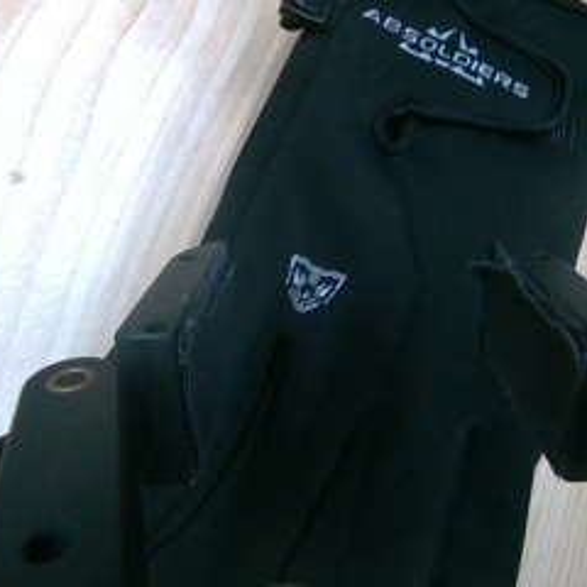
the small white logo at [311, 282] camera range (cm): 13
